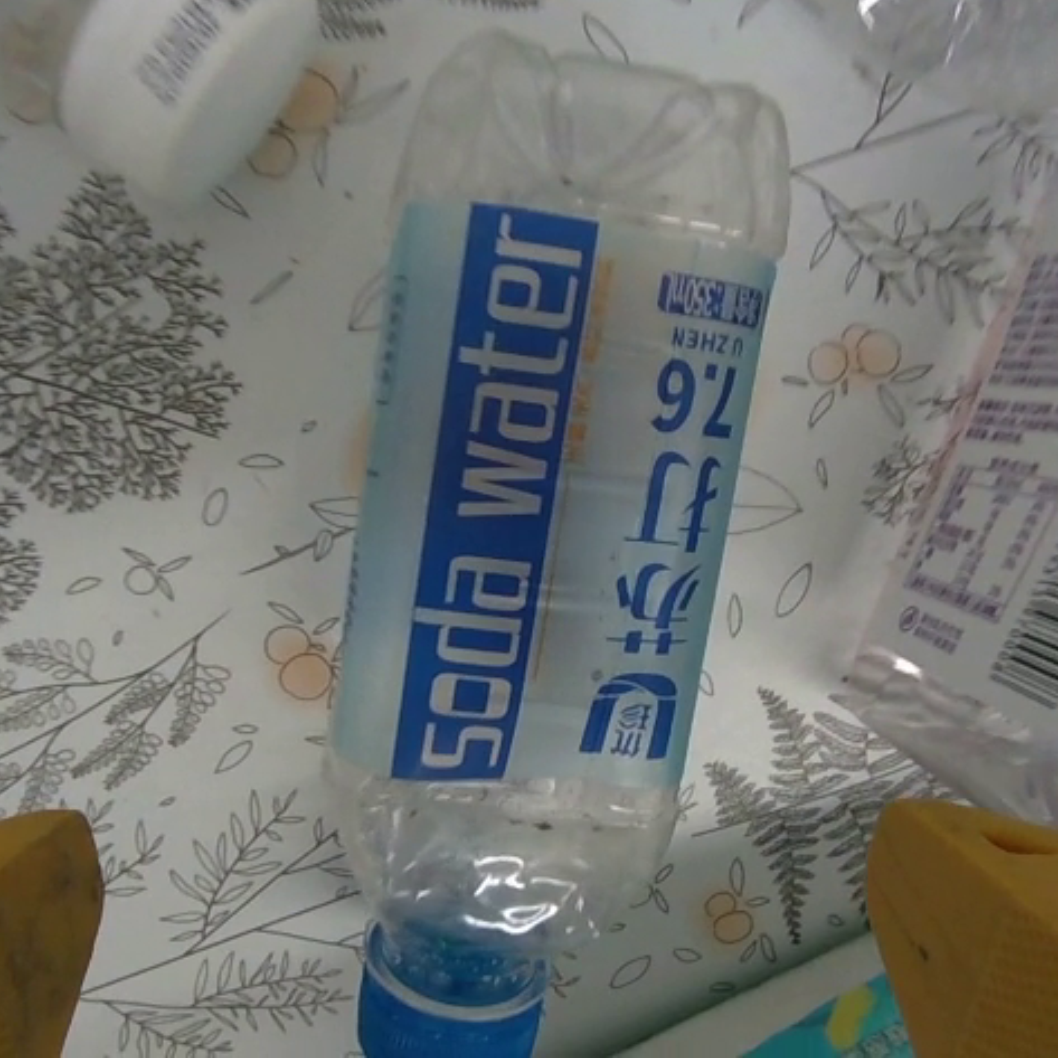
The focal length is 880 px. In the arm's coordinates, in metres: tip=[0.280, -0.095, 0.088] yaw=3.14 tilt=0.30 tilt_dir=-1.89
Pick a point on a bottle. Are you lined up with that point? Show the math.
Bottle: pixel (591, 206)
Spot straight below the gripper: (463, 748)
Error right in the image ≈ 0.018 m
Error up in the image ≈ 0.070 m
Image right, in the arm's axes = (cos(yaw), sin(yaw)) = (cos(3.14), sin(3.14)) = (-1.000, 0.002)
Image up, in the arm's axes = (-sin(yaw), cos(yaw)) = (-0.002, -1.000)
Move = error right × image right + error up × image up = 0.018 × (-1.000, 0.002) + 0.070 × (-0.002, -1.000) = (-0.018, -0.070) m
Goal = tip + move = (0.280, -0.095) + (-0.018, -0.070) = (0.262, -0.165) m
Distance to move = √((-0.018)² + (-0.070)²) = 0.072 m
Lined up (within 0.02 m)? 0.072 ≥ 0.02, so no
